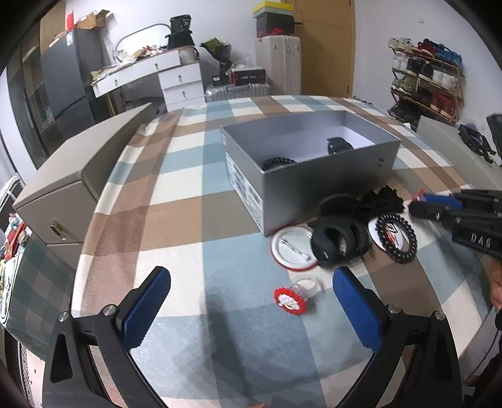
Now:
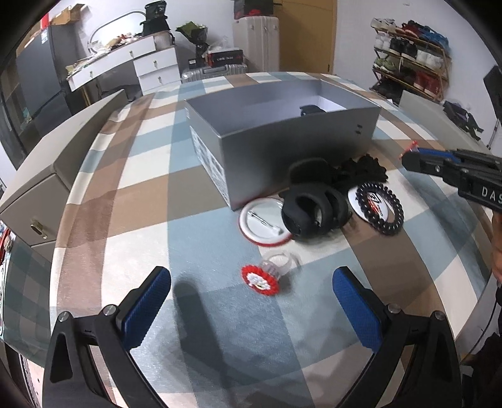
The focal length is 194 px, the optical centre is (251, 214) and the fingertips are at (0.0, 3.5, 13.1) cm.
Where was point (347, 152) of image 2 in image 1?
[369, 184]
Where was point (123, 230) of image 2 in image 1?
[156, 246]
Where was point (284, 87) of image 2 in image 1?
[313, 117]
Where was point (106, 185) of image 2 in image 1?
[137, 199]
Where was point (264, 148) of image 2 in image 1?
[299, 183]
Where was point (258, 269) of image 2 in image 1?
[290, 291]
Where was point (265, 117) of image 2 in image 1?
[295, 147]
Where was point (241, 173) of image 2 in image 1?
[275, 203]
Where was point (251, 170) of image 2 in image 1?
[284, 201]
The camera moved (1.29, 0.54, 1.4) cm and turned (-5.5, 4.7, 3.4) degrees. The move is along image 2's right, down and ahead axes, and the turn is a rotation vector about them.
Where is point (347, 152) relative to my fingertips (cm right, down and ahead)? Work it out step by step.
Same point in image 1: (369, 184)
Lens distortion: too large to triangulate
Depth ≈ 16.7 cm
Right of the camera ≈ 9.5 cm
Down from the camera ≈ -6.1 cm
From the fingertips = (right, down, depth) − fingertips = (9.5, -6.1, 16.7) − (0.0, 3.5, 13.1) = (9.5, -9.6, 3.6) cm
Would closing now pinch that exact spot? no
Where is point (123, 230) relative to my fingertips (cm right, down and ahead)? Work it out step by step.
Same point in image 1: (156, 246)
Lens distortion: too large to triangulate
Depth ≈ 14.0 cm
Right of the camera ≈ -11.1 cm
Down from the camera ≈ 1.4 cm
From the fingertips = (right, down, depth) − fingertips = (-11.1, 1.4, 14.0) − (0.0, 3.5, 13.1) = (-11.1, -2.1, 0.9) cm
Would closing now pinch that exact spot? no
